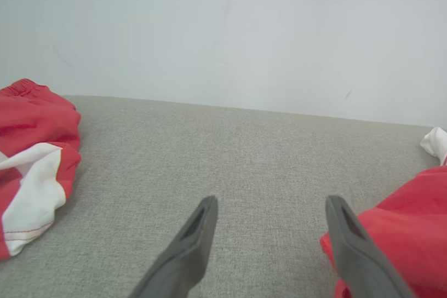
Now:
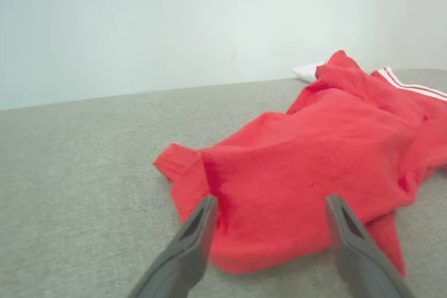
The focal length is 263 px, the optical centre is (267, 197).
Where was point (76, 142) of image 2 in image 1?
[239, 140]
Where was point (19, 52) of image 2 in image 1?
[187, 60]
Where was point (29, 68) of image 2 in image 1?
[190, 73]
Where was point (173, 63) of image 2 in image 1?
[297, 91]
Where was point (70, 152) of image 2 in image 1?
[236, 147]
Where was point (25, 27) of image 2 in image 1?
[198, 43]
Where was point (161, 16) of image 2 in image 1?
[299, 52]
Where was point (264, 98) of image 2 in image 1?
[380, 138]
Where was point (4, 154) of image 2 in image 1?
[190, 136]
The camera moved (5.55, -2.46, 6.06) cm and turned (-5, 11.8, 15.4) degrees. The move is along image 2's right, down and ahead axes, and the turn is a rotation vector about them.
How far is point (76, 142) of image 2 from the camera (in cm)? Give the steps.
In image 1: (239, 140)
Lens distortion: small
Corrected for the turn = (239, 140) rotated by (5, -11.8, -15.4) degrees = (163, 130)
Parallax in x = 163 - 76 = 87 px
Pixels from centre = 163 - 267 = -104 px
Depth = (focal length * move right - pixels from centre * move ahead) / parallax = (263 * 5.55 - (-104) * 6.06) / 87 = (1459.65 - (-630.24)) / 87 = 2089.89 / 87 = 24.0 cm
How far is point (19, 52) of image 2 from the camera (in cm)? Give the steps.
In image 1: (187, 60)
Lens distortion: too large to triangulate
Depth ~ 39.2 cm
